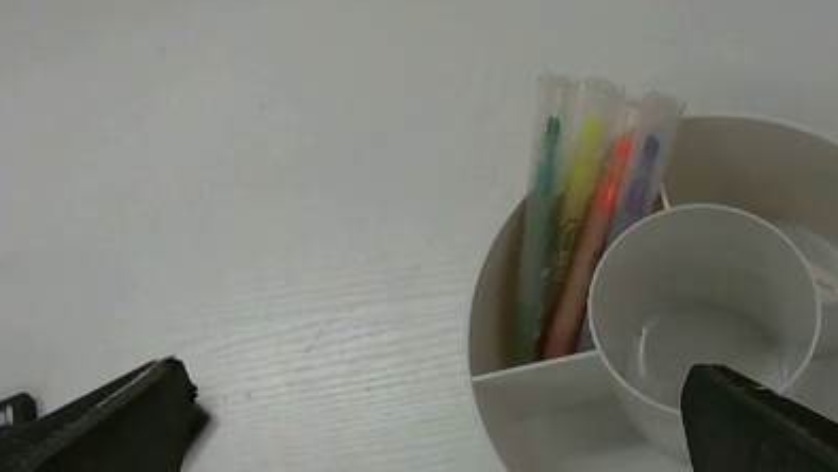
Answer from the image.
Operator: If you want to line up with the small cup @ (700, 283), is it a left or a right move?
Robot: right
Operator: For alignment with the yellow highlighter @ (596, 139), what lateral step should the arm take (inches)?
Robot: right 2.0in
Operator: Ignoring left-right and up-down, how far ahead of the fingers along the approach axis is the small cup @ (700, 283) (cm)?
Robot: 10.7cm
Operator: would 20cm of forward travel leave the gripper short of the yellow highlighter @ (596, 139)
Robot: no
